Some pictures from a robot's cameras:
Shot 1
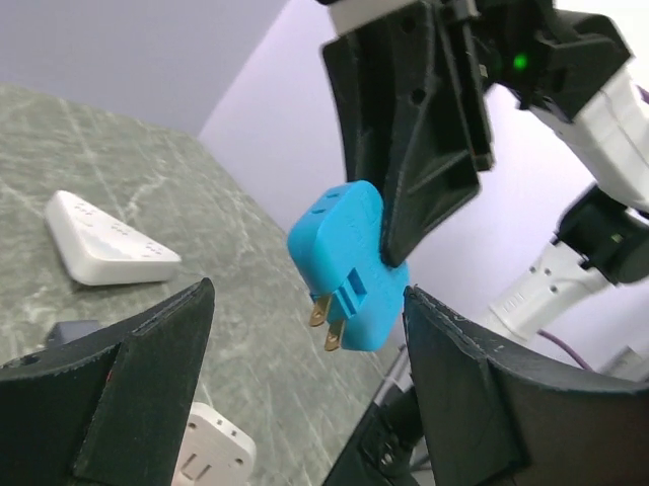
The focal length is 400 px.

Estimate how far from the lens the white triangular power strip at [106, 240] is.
40.6 centimeters

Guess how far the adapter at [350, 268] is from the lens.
15.9 centimeters

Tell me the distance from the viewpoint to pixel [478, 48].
23.5 centimeters

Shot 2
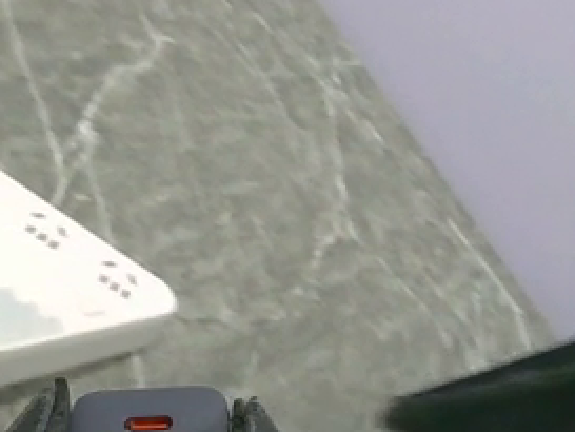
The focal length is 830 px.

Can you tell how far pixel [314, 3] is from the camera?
82.1 centimeters

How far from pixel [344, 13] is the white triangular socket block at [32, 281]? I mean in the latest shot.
56.3 centimeters

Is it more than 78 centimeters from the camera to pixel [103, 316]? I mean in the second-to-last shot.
no

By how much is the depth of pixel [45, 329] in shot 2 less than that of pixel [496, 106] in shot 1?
39.9 centimeters

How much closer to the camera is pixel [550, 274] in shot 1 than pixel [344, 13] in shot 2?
39.2 centimeters

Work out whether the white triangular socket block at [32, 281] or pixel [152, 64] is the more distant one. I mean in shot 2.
pixel [152, 64]

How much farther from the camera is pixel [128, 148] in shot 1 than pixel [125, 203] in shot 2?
20.4 centimeters

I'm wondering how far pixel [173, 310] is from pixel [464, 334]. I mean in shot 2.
26.9 centimeters

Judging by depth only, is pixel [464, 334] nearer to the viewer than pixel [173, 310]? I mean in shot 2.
no

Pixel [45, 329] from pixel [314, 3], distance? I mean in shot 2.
55.9 centimeters

